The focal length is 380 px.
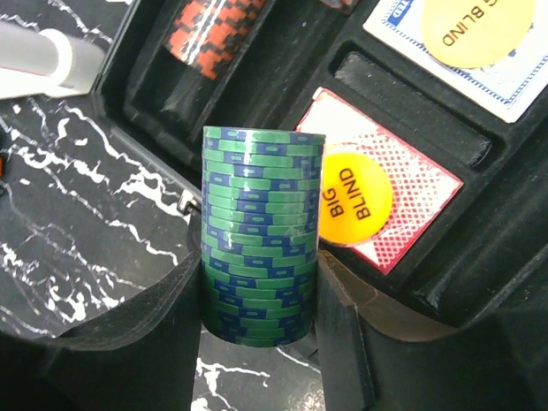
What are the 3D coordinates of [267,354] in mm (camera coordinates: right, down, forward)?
(-5, 109, 276)

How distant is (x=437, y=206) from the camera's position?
0.20 m

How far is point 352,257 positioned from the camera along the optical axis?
0.22 metres

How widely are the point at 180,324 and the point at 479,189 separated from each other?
0.17 meters

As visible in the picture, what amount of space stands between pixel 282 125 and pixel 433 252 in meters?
0.11

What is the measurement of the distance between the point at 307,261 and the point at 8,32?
0.20m

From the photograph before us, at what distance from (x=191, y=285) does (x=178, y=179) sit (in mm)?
113

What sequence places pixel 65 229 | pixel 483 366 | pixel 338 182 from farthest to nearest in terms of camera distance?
pixel 65 229
pixel 338 182
pixel 483 366

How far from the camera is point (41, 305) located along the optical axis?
12.95 inches

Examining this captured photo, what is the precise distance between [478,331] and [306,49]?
0.714ft

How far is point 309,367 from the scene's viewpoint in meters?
0.27

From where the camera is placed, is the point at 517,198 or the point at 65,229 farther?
the point at 65,229

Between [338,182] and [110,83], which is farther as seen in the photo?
[110,83]

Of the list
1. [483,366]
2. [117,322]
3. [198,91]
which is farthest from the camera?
[198,91]

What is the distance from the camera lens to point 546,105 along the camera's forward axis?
18.7 centimetres

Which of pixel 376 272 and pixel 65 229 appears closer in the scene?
pixel 376 272

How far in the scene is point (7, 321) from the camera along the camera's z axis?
344mm

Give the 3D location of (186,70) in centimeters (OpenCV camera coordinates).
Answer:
(-5.6, -8.6, 24.4)

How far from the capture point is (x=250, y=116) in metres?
0.24

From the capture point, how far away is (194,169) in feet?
0.75

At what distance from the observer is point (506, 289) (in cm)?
20.2

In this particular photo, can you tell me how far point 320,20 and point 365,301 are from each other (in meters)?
0.18

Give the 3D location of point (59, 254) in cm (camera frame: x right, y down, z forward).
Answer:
(-18.0, 4.1, 31.5)
